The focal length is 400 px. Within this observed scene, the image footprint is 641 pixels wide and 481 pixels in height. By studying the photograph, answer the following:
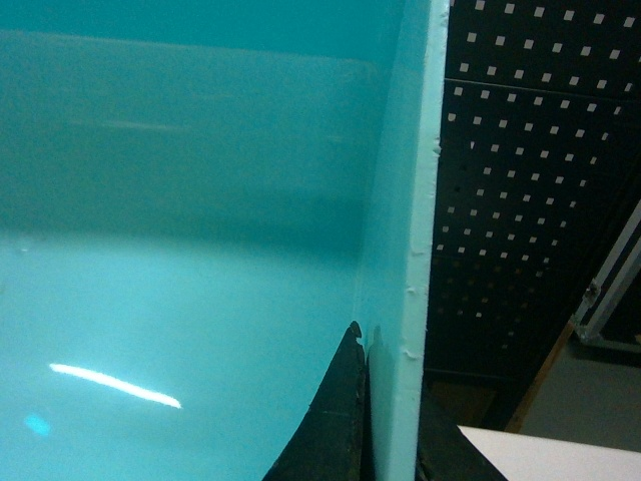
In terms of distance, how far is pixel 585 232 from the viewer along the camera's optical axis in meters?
0.660

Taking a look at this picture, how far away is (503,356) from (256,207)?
0.780 meters

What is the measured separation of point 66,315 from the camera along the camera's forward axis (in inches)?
6.65

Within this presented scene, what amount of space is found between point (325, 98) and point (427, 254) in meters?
0.129

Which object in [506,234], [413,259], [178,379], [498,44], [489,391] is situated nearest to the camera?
[413,259]

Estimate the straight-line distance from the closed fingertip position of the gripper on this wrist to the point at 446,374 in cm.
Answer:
82.1

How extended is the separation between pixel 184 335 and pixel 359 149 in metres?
0.107

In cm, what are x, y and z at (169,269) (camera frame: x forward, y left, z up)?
(17.5, 6.9, -0.9)

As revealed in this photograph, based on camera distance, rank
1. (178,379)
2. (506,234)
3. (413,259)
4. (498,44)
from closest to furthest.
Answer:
(413,259), (178,379), (498,44), (506,234)

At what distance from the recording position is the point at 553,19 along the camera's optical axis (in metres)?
0.511

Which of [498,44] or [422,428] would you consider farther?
[498,44]

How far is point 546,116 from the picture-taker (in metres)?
0.567

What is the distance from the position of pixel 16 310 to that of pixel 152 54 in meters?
0.124

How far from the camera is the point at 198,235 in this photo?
177mm

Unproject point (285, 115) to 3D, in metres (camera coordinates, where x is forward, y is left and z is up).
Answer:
(0.176, 0.019, 0.058)

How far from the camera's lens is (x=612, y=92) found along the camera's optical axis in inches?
21.51

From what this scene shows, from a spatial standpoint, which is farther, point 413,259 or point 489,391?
point 489,391

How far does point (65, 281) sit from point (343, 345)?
14.4cm

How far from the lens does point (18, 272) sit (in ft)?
0.567

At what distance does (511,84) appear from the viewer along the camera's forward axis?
1.801 feet

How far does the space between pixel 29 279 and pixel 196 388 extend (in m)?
0.089

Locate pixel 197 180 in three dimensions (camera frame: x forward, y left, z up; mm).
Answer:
(179, 58, 30)

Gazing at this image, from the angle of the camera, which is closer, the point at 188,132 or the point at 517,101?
the point at 188,132

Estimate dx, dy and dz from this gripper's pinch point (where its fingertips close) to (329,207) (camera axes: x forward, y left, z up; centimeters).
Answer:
(7.3, 0.9, 4.1)

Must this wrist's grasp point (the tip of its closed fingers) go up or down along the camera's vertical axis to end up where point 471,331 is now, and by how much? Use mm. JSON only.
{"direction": "down", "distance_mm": 138}

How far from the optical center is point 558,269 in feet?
2.299

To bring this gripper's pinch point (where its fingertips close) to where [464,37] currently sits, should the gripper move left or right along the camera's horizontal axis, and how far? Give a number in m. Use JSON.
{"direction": "right", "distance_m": 0.169}
